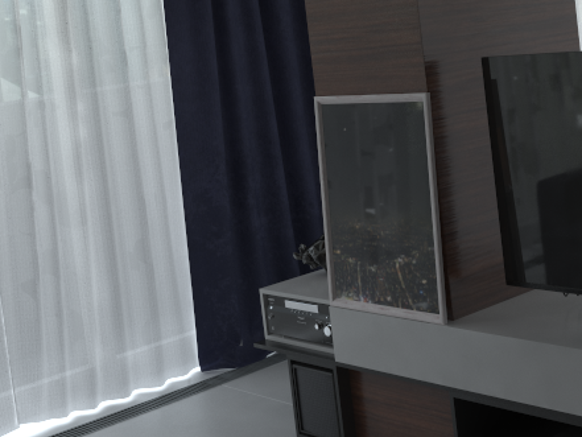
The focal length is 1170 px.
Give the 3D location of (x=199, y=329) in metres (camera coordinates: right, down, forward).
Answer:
(-0.40, 0.47, 5.14)

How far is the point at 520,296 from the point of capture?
383cm

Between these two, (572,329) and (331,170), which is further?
(331,170)

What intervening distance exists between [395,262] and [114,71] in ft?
5.35

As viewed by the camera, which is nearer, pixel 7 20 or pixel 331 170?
pixel 331 170

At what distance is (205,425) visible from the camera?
176 inches

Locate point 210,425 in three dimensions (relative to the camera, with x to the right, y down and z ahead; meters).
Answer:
(-0.30, 0.77, 4.48)

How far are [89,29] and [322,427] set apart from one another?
181cm

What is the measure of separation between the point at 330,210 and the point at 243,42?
59.2 inches

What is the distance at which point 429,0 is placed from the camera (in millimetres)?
3508

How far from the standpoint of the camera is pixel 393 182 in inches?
145

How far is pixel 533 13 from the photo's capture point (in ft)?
12.6

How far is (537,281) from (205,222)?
189 cm

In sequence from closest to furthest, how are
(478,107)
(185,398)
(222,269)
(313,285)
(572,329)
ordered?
(572,329) → (478,107) → (313,285) → (185,398) → (222,269)

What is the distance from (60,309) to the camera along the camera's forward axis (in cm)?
464

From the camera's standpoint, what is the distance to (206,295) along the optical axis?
512 cm

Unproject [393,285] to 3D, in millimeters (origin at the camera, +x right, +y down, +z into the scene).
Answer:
(323, 207, 3750)

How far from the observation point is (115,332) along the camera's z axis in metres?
4.82

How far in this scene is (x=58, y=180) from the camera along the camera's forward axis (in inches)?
183

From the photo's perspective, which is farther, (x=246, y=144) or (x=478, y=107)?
(x=246, y=144)

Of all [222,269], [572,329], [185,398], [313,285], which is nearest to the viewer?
[572,329]

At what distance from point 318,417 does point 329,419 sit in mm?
50

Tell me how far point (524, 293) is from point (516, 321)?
1.04 feet
